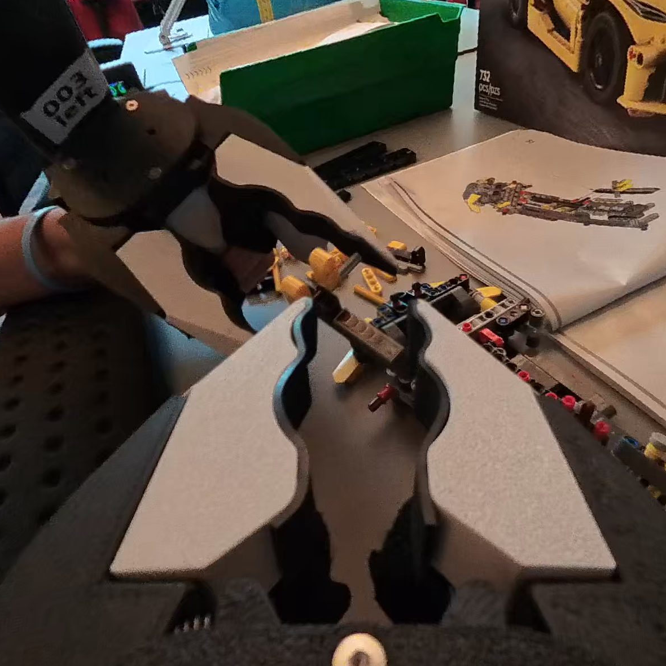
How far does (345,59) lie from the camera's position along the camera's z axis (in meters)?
0.485

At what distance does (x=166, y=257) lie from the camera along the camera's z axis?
0.671 ft

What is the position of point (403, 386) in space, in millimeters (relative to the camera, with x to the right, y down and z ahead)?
(37, 28, 227)

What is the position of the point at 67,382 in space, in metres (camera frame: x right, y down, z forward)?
(-0.152, 0.030, 0.277)

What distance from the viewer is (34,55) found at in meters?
0.184

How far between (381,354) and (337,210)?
68 mm

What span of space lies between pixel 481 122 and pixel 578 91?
0.402 ft

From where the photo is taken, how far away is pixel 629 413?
212 mm

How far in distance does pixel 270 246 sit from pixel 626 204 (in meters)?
0.263

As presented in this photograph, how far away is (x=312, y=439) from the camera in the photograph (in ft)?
0.790

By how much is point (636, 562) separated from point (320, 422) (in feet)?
0.644

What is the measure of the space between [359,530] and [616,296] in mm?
200

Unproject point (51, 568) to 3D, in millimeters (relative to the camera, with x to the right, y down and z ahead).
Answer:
(-38, 33, 65)

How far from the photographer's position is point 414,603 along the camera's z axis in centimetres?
17.1

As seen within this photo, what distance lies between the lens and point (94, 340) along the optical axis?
0.306 m

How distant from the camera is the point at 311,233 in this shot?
213mm

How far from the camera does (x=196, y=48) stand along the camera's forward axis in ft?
1.996
